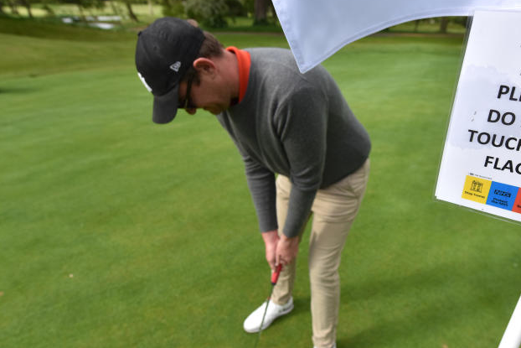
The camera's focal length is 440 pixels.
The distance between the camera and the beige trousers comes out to 5.7 feet.
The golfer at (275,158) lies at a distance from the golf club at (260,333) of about 2.6 feet.
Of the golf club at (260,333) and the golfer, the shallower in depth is the golfer.
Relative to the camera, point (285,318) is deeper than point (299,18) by 3.9 feet.
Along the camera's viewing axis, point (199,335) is 6.6 feet out.
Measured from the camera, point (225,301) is 7.2 feet away.
